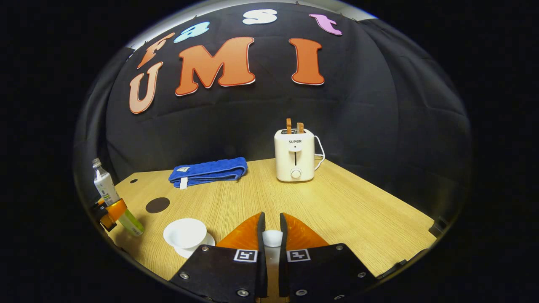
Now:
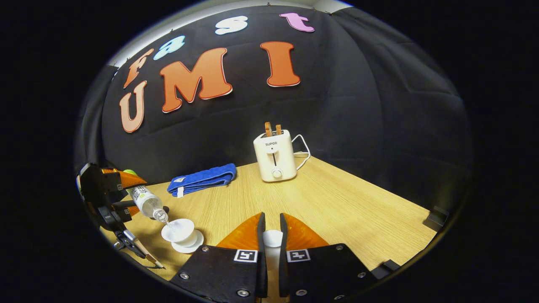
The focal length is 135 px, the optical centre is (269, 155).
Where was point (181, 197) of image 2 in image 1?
[184, 189]
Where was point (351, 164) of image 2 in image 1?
[361, 171]
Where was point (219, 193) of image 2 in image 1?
[228, 189]
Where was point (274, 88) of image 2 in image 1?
[298, 85]
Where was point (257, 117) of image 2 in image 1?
[276, 112]
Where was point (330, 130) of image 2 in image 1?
[346, 135]
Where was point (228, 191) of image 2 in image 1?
[239, 188]
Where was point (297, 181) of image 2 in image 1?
[314, 183]
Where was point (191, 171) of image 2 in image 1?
[197, 161]
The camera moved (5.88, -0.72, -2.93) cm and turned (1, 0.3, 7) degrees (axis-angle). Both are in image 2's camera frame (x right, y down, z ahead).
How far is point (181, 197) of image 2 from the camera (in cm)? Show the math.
Match in image 1: (184, 189)
Lens distortion: too large to triangulate
Estimated depth ~ 43.0 cm
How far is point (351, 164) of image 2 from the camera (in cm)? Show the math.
Match in image 1: (361, 171)
Lens distortion: too large to triangulate
Estimated depth ~ 62.3 cm
